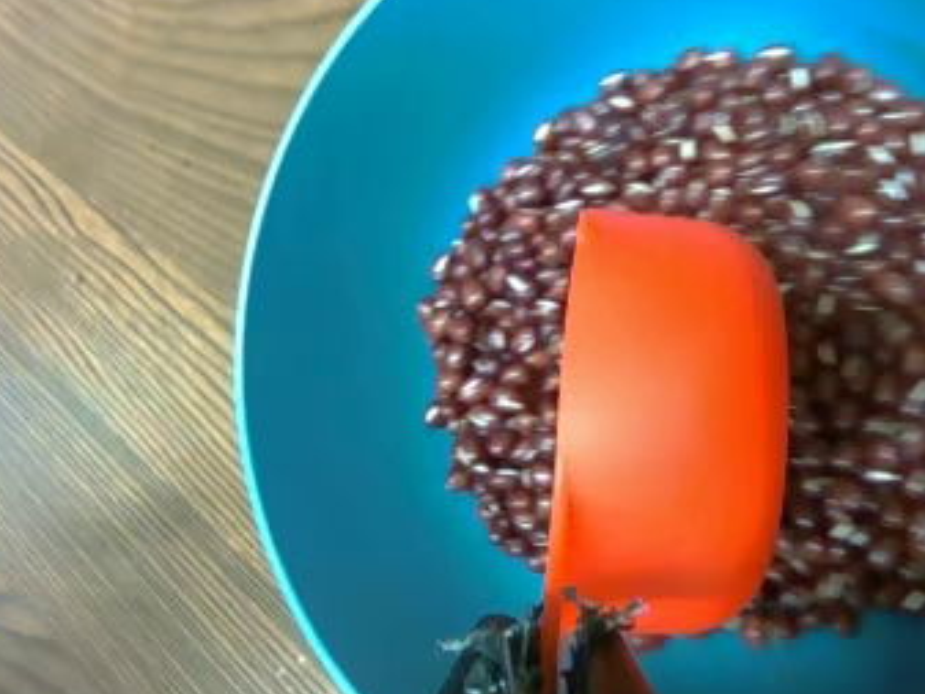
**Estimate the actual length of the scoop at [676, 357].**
2.3 in

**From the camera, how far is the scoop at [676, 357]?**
4.5 in

